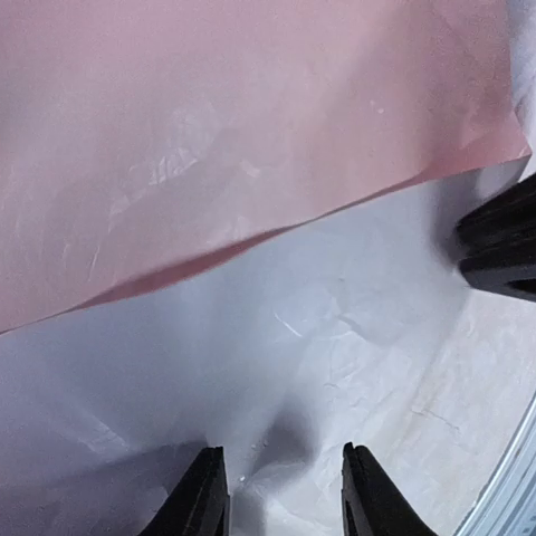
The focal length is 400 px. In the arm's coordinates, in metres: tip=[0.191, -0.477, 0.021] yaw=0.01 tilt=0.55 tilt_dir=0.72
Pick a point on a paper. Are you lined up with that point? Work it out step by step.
Paper: at (113, 145)
Where the gripper would land: (268, 446)
Offset right in the image ≈ -0.035 m
Offset up in the image ≈ 0.080 m
Image right, in the arm's axes = (cos(yaw), sin(yaw)) = (cos(0.01), sin(0.01)) = (1.000, 0.010)
Image up, in the arm's axes = (-sin(yaw), cos(yaw)) = (-0.010, 1.000)
Move = offset right · image right + offset up · image up = -0.035 · (1.000, 0.010) + 0.080 · (-0.010, 1.000) = (-0.036, 0.080) m
Goal = tip + move = (0.191, -0.477) + (-0.036, 0.080) = (0.155, -0.397) m
Distance to move = √((-0.036)² + 0.080²) = 0.088 m
Lined up (within 0.02 m)? 0.088 ≥ 0.02, so no
